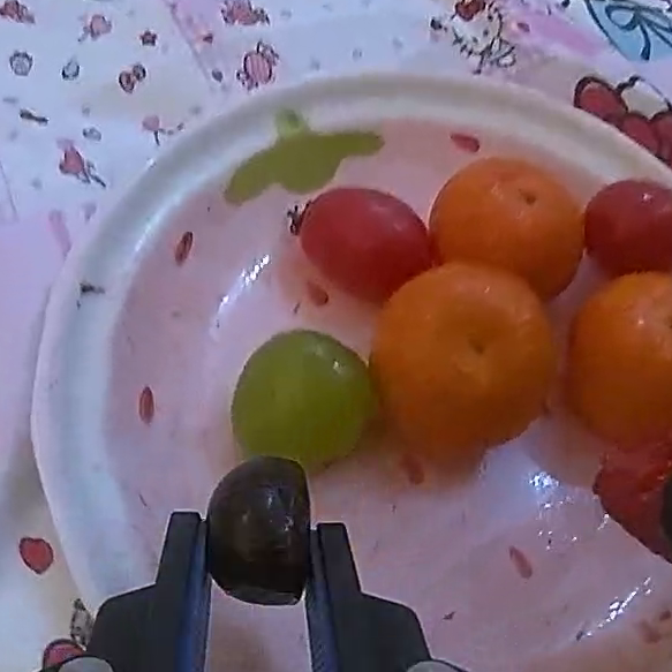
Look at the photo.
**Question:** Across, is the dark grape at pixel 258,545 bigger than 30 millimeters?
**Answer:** no

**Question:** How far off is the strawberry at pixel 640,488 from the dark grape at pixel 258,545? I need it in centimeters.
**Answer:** Best guess: 7.2 centimeters.

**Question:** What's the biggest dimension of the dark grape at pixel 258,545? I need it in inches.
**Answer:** It comes to about 1.0 inches.

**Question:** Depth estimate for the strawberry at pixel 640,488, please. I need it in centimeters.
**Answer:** Approximately 11.7 centimeters.

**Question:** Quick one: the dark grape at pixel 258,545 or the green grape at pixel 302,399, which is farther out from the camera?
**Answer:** I think the green grape.

